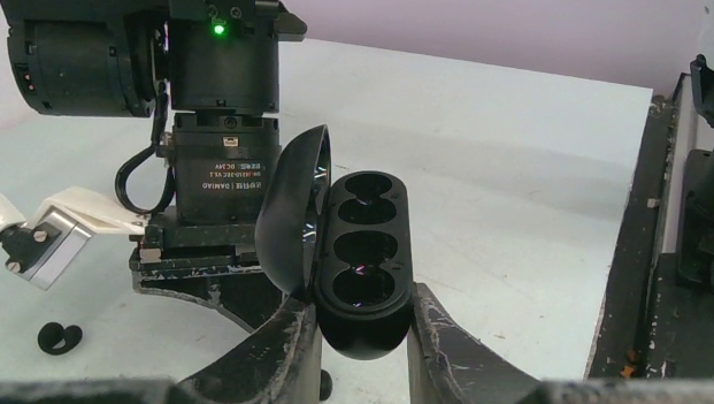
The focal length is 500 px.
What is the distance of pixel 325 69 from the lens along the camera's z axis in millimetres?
735

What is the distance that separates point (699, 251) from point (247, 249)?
0.33 m

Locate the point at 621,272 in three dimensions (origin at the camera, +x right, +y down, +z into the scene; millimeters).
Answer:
(213, 56, 385)

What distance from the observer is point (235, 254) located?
25.8 cm

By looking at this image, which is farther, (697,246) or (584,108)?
(584,108)

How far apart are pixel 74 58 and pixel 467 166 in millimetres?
362

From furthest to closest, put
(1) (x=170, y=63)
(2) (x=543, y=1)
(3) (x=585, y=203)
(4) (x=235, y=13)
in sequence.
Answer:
(2) (x=543, y=1) → (3) (x=585, y=203) → (1) (x=170, y=63) → (4) (x=235, y=13)

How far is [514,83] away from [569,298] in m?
0.39

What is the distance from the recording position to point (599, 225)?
41.7 cm

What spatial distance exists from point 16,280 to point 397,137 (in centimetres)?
38.2

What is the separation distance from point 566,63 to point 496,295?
1.559ft

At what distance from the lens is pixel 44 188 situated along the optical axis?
52.1 cm

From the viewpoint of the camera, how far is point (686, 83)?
0.62 metres

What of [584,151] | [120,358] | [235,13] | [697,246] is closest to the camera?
[235,13]

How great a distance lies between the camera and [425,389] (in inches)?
3.21

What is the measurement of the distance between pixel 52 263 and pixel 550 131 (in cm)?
49.0

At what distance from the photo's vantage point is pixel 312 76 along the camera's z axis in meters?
0.72

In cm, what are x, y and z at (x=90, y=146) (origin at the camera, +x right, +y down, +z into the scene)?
(-30.7, -6.3, 58.7)

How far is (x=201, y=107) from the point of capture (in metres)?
0.25

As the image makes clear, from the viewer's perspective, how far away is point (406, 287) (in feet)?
0.39

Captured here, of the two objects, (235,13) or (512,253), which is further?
(512,253)

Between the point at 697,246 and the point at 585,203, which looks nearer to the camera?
the point at 697,246

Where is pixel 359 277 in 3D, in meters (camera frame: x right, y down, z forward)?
(0.001, 0.019, 0.124)
